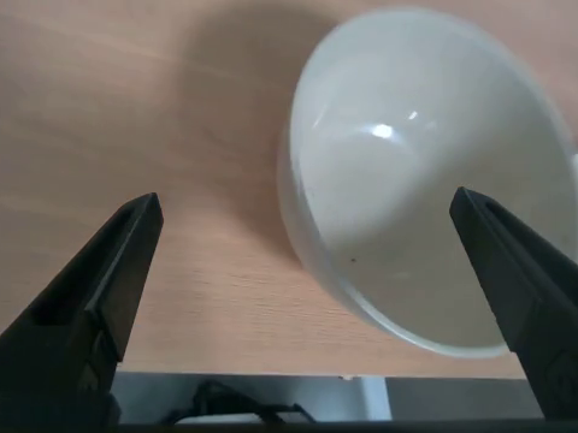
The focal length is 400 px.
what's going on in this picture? a shiny white bowl or cup sits on a light wooden surface near its edge, with two dark gripper fingers reaching in from either side.
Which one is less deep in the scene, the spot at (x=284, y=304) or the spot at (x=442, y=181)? spot at (x=284, y=304)
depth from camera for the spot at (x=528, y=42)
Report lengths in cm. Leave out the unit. 28.3
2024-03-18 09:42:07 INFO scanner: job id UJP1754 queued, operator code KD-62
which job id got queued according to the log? the queued job id is UJP1754.
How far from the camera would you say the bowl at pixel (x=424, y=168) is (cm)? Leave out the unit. 20.7
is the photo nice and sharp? no, it's rather soft and blurry.
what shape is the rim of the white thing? a rounded oval
